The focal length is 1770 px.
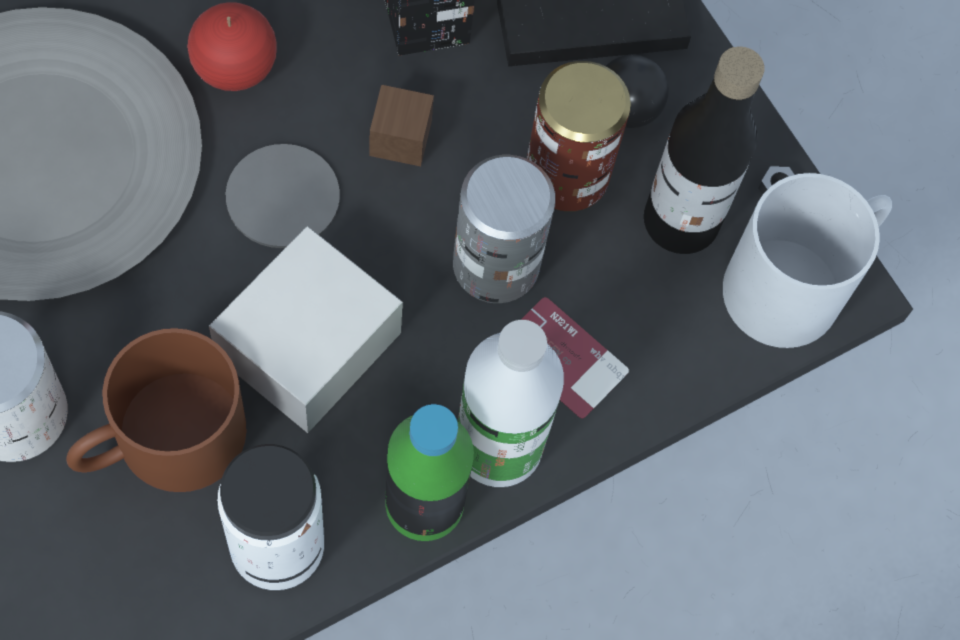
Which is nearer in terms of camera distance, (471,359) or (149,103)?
(471,359)

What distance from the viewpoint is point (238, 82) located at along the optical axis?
4.425 ft

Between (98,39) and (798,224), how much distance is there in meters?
0.56

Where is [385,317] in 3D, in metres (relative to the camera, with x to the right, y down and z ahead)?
(-0.067, -0.002, 1.254)

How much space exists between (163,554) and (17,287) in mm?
228

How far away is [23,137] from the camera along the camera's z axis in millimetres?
1353

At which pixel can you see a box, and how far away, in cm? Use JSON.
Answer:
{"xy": [307, 328], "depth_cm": 124.7}

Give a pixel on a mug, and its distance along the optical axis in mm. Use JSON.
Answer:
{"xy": [807, 249], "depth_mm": 1360}

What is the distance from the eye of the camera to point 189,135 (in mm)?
1351

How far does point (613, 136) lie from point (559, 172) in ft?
0.20

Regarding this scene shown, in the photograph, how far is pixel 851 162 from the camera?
6.916ft

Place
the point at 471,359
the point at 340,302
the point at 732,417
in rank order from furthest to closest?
the point at 732,417, the point at 340,302, the point at 471,359

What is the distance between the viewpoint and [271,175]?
1.35 metres

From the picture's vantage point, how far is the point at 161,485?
4.100 ft

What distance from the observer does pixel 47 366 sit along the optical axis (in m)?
1.19

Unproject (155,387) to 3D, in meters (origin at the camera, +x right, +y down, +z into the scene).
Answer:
(-0.236, 0.049, 1.284)

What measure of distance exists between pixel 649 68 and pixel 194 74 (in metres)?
0.35

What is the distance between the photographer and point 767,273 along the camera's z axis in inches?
48.92

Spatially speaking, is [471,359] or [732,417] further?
[732,417]
